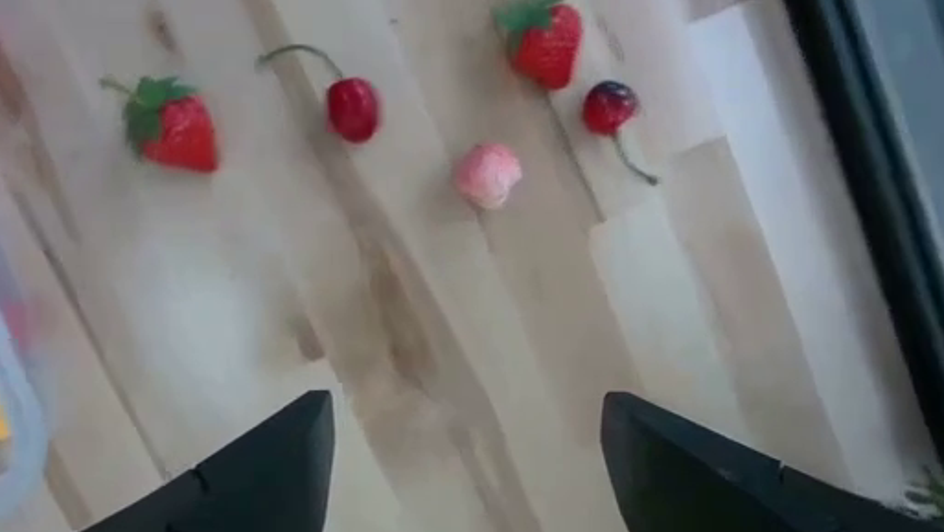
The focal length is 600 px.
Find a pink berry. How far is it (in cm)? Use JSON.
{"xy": [488, 173], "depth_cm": 25.3}
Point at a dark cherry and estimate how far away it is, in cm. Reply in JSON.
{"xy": [610, 107], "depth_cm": 26.5}
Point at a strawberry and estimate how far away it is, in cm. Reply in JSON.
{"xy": [177, 127], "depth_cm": 22.7}
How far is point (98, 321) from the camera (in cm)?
25.4
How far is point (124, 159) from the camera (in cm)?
25.2
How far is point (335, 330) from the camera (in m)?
0.27
